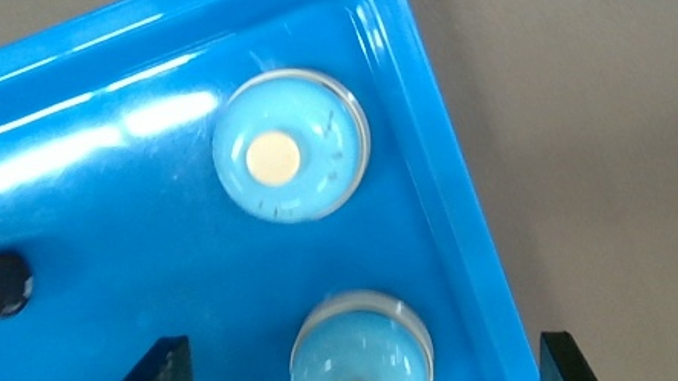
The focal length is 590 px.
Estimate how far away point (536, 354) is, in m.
0.268
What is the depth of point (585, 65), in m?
0.250
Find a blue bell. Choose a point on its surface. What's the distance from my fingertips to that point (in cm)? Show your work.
Where the fingertips would meet: pixel (365, 345), depth ≈ 16.4 cm
Blue bell: pixel (365, 371), depth ≈ 23.7 cm
Ahead = object depth - fingertip depth = 23.7 - 16.4 = 7.3 cm
Right of the fingertips ≈ -0.5 cm
Down from the fingertips ≈ 3.7 cm
Straight-line distance = √(ahead² + right² + down²) = √(7.3² + (-0.5)² + 3.7²) = 8.2 cm
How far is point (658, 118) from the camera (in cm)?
25.2
